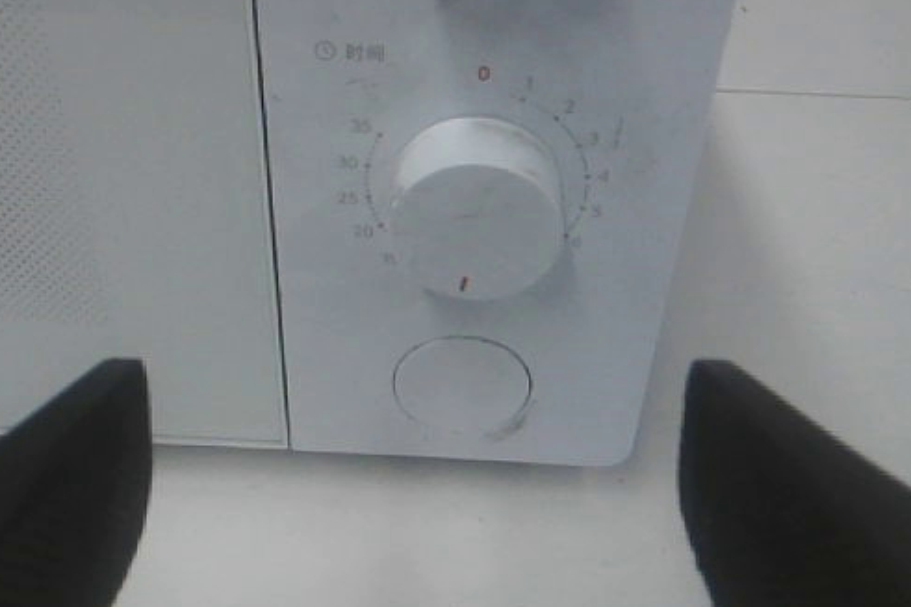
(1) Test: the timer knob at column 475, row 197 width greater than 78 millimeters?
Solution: No.
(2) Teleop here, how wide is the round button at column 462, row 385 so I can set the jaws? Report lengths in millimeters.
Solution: Around 35 millimeters.
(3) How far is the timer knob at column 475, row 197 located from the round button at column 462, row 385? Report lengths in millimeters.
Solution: Around 73 millimeters.
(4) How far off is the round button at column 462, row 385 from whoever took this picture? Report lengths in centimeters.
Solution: Around 23.9 centimeters.
